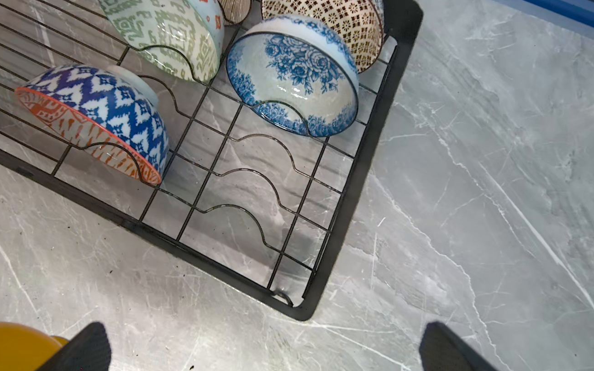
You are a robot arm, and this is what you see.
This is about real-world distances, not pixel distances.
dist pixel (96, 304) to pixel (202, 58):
239 mm
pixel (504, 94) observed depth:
369 mm
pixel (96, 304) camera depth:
273 mm
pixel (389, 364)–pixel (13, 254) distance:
361 mm
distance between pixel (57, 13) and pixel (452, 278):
487 mm
